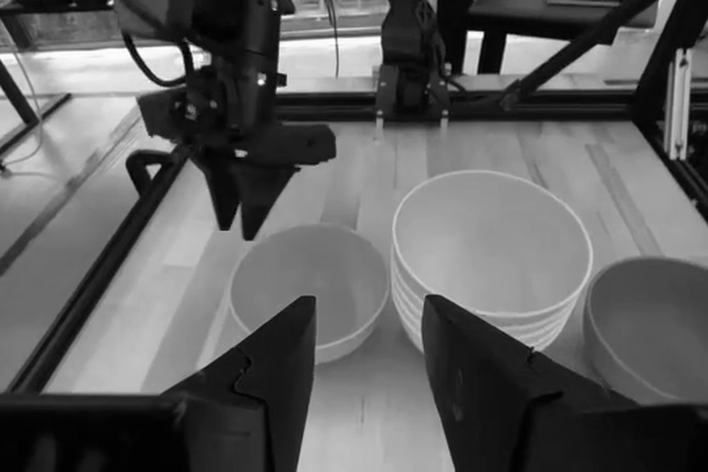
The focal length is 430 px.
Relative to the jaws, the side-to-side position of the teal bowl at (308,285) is 36 millimeters left.
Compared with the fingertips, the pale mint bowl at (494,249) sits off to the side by 144 millimeters right.
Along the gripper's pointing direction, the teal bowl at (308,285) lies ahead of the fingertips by 299 millimeters.
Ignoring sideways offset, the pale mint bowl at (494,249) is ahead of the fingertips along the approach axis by 283 millimeters.
